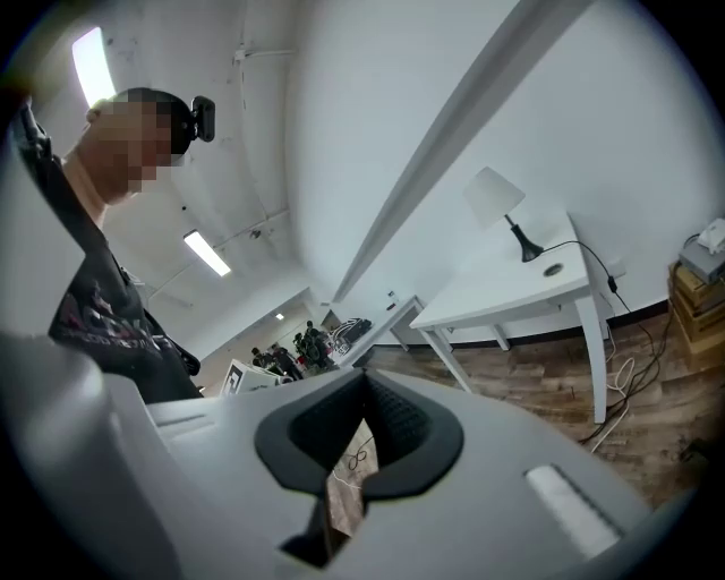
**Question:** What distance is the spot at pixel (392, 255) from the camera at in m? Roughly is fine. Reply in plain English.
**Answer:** Relative to the camera, the spot at pixel (392, 255) sits at a depth of 1.6 meters.

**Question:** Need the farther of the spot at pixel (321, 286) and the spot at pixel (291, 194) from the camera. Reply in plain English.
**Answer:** Of the spot at pixel (321, 286) and the spot at pixel (291, 194), the more distant from the viewpoint is the spot at pixel (321, 286).

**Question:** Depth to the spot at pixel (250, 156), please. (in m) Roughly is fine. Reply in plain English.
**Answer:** From the lens, the spot at pixel (250, 156) is about 1.5 meters away.

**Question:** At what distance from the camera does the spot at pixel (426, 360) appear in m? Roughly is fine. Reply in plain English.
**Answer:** The estimated depth of the spot at pixel (426, 360) from the camera is 1.8 meters.

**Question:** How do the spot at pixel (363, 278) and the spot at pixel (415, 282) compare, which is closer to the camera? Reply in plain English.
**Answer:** Comparing how far the spot at pixel (363, 278) and the spot at pixel (415, 282) are from the camera, the nearer is the spot at pixel (415, 282).

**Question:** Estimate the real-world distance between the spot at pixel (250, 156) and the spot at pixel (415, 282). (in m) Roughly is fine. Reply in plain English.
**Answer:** As the crow flies, the spot at pixel (250, 156) to the spot at pixel (415, 282) is 2.3 meters.

